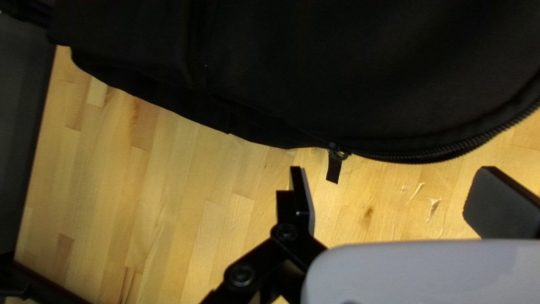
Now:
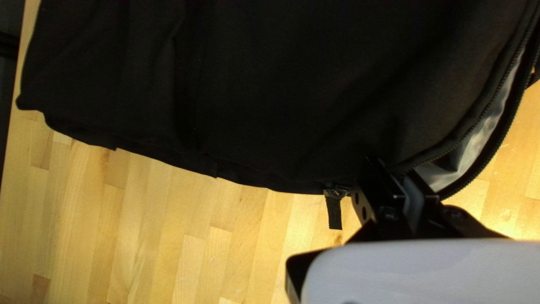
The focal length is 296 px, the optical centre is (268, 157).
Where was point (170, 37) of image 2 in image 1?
out of view
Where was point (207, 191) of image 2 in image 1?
[232, 156]
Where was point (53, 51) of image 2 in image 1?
out of view
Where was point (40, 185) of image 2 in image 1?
[71, 146]
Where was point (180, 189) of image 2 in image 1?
[205, 153]
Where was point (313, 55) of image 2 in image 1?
out of view
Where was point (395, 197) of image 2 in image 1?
on the gripper
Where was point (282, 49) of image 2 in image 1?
out of view
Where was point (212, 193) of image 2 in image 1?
[237, 158]
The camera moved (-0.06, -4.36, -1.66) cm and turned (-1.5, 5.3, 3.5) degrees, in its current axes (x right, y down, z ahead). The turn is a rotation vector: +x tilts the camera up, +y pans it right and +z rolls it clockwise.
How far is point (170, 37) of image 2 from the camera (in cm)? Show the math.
Match in image 1: out of view, so can't triangulate
Depth by eye ≈ 18.8 cm
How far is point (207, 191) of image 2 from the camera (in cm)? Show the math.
Match in image 1: (232, 156)
Lens distortion: small
With the camera's turn undone = (232, 156) rotated by (1.5, -5.3, -3.5) degrees = (204, 151)
Disparity in y = 151 - 191 = -40 px
Pixels from centre = 151 - 157 = -6 px
Depth = (focal length · move down - pixels from centre · move ahead) / disparity = (296 · (-4.36) - (-6) · (-1.66)) / (-40) = (-1290.56 - 9.96) / (-40) = -1300.52 / (-40) = 32.5 cm
